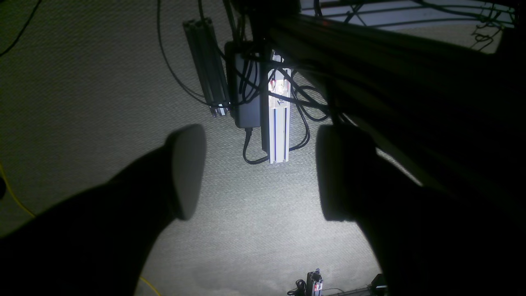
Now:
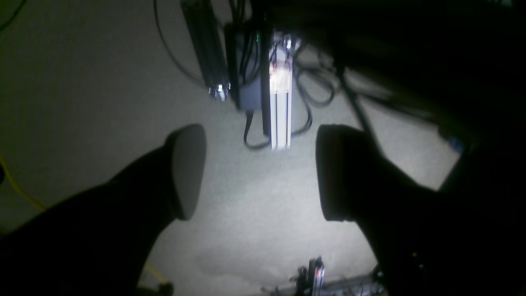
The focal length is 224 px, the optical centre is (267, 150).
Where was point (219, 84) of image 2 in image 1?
[219, 102]
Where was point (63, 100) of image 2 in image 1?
[66, 116]
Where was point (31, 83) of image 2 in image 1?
[35, 100]
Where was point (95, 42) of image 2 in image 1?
[100, 62]
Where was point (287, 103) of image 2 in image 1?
[286, 119]
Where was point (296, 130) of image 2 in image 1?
[293, 146]
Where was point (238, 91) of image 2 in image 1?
[238, 109]
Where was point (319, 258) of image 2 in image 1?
[316, 271]
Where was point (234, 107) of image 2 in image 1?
[233, 124]
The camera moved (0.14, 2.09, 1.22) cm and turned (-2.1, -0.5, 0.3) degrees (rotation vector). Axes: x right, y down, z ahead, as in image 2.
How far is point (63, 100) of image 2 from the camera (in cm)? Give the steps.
Same point in image 1: (66, 116)
Lens distortion: small
Corrected for the turn = (66, 116) rotated by (2.1, 0.5, -0.3) degrees = (68, 109)
Shift in y = 109 - 100 = 9 px, too small to triangulate
Depth ≈ 57.1 cm
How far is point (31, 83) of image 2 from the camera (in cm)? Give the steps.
Same point in image 1: (35, 100)
Lens distortion: too large to triangulate
Depth ≈ 53.7 cm
